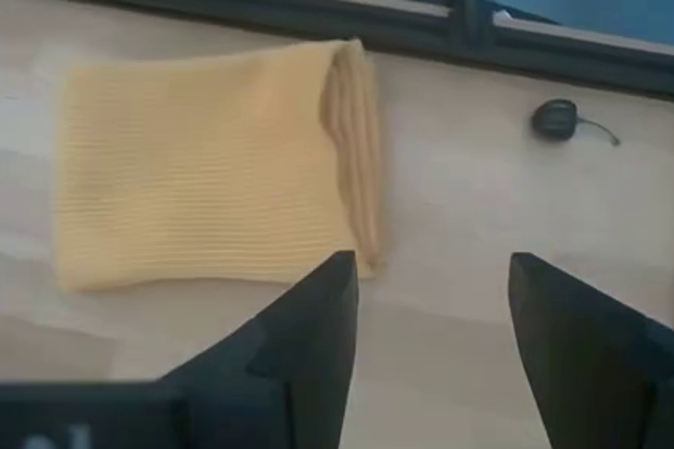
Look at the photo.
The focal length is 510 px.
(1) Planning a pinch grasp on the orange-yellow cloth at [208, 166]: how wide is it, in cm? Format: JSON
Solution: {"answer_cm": 11.9}
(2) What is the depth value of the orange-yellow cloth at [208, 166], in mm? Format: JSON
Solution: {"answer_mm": 269}
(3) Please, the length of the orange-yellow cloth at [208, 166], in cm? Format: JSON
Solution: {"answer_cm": 18.0}
